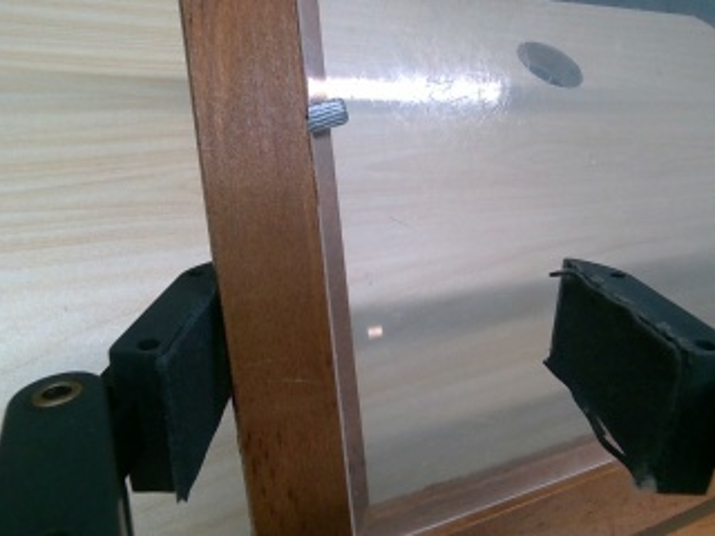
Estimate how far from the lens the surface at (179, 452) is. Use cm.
About 6.7 cm from the camera.
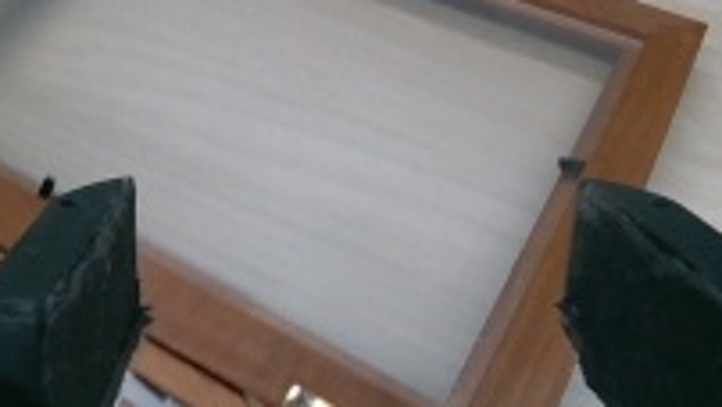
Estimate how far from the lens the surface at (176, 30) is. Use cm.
About 30.0 cm from the camera.
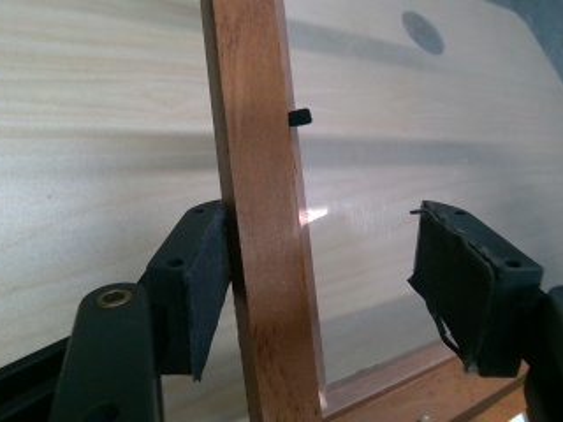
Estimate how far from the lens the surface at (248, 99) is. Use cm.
About 8.9 cm from the camera.
